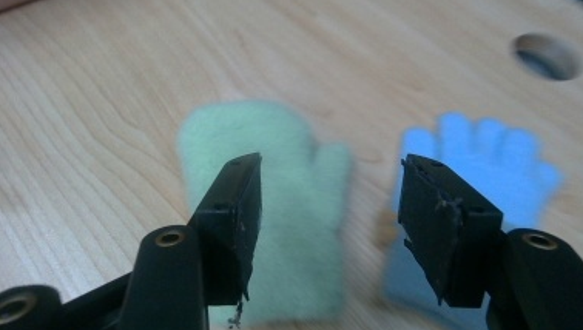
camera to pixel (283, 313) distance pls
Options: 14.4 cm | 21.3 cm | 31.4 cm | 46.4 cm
14.4 cm
